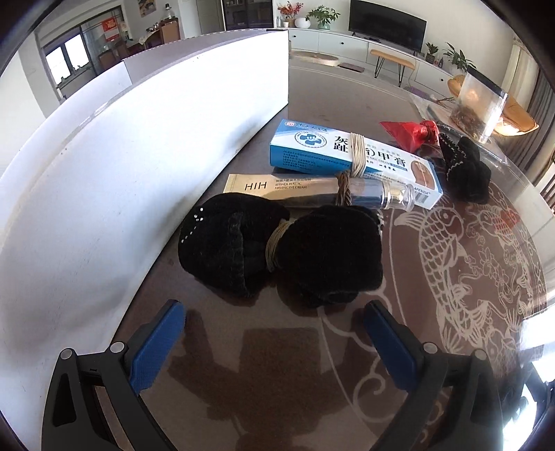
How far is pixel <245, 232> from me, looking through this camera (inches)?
4.1 in

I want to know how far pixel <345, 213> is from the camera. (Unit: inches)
3.7 in

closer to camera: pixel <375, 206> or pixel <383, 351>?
pixel <383, 351>

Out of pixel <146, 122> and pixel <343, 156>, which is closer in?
pixel <146, 122>

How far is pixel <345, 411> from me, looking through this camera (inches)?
3.4 in

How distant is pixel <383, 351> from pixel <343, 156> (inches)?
4.9 in

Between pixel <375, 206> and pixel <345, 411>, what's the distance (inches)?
5.2 in

